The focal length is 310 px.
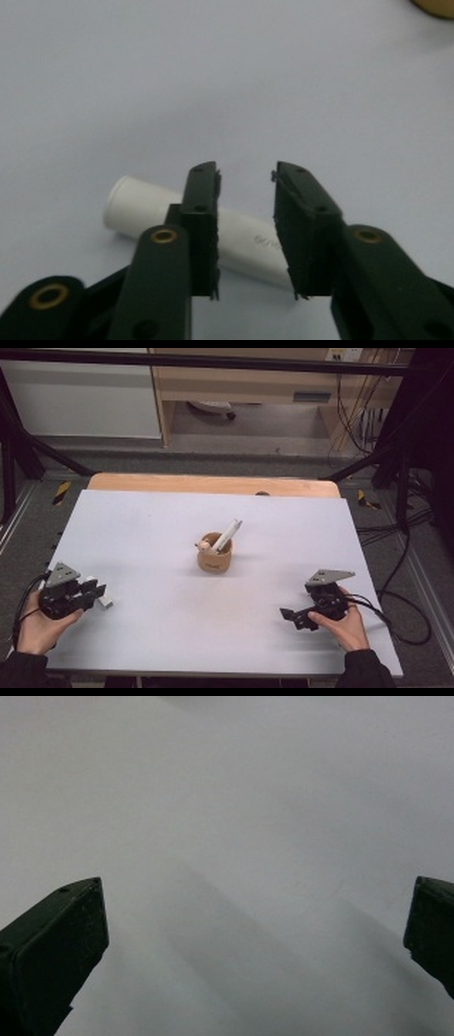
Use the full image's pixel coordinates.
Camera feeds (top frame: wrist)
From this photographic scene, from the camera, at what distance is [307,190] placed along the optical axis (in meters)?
0.085

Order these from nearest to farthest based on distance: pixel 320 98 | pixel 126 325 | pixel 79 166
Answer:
1. pixel 126 325
2. pixel 79 166
3. pixel 320 98

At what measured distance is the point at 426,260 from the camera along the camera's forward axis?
0.470 ft

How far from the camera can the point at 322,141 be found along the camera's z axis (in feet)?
0.575

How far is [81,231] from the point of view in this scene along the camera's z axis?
0.141 m

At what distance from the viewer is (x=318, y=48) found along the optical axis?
0.216m

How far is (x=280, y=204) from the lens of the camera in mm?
97

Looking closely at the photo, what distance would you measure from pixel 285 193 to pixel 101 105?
0.445 feet

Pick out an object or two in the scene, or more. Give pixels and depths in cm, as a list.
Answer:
- white tube [238, 242]: 13.0 cm

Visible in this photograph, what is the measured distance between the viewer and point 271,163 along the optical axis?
0.166 meters

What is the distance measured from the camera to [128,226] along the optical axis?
0.128 meters

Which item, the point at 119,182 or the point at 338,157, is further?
the point at 338,157

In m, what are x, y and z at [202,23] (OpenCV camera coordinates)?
(-0.018, -0.107, 0.224)

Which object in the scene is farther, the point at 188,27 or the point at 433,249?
the point at 188,27

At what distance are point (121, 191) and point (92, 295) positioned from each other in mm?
70

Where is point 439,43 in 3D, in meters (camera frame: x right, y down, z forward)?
(0.151, -0.091, 0.225)

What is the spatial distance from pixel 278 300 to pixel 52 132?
0.482 feet

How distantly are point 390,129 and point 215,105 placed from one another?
0.339 feet
